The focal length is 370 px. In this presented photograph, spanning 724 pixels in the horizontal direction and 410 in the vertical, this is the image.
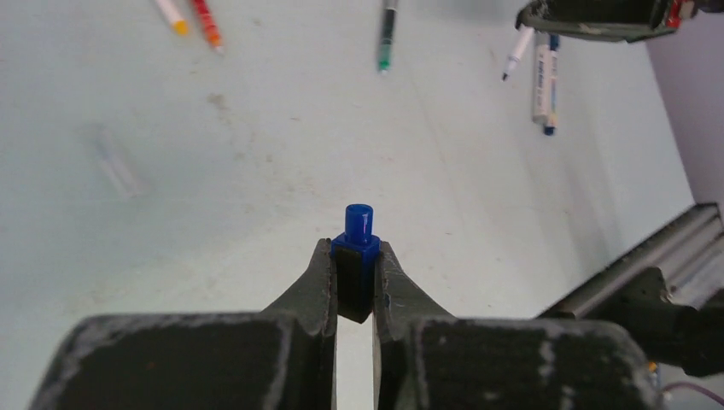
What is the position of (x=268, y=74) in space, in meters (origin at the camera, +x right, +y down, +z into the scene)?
(-0.071, -0.098, 0.272)

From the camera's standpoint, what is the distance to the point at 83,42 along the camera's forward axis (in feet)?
0.73

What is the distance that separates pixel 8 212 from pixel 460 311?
32.0 centimetres

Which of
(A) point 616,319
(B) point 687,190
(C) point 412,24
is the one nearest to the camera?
(C) point 412,24

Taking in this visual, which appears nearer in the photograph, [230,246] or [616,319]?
[230,246]

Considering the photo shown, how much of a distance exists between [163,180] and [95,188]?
1.43 inches

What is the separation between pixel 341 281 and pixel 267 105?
0.624 ft

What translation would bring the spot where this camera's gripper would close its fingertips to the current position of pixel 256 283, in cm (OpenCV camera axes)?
(-7.2, 3.5, 10.2)

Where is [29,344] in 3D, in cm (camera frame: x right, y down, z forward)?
(-18.0, 7.4, 19.5)

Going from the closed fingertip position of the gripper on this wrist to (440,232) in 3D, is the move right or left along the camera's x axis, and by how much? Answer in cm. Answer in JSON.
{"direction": "right", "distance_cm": 7.0}

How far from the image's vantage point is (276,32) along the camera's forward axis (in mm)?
279

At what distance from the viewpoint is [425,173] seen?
326mm

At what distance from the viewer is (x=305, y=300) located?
0.289 feet

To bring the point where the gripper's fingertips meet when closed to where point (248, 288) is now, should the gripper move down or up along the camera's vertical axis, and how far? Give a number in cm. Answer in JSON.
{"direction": "down", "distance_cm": 3.8}

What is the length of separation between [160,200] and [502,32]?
1.216 ft

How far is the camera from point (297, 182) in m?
0.27

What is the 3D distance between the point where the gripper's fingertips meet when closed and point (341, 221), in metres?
0.14

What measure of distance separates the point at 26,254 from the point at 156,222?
64 mm

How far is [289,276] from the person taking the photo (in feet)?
0.86

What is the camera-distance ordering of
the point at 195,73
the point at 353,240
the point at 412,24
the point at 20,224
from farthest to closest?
1. the point at 412,24
2. the point at 195,73
3. the point at 20,224
4. the point at 353,240

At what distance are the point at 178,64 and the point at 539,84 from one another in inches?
14.02

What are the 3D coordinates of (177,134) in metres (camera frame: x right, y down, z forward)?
(-0.123, -0.047, 0.240)

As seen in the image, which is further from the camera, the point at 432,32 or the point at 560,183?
the point at 560,183

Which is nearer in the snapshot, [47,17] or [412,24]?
[47,17]

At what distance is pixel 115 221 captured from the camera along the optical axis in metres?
0.22

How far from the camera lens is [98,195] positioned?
0.710 feet

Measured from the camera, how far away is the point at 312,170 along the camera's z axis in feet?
0.92
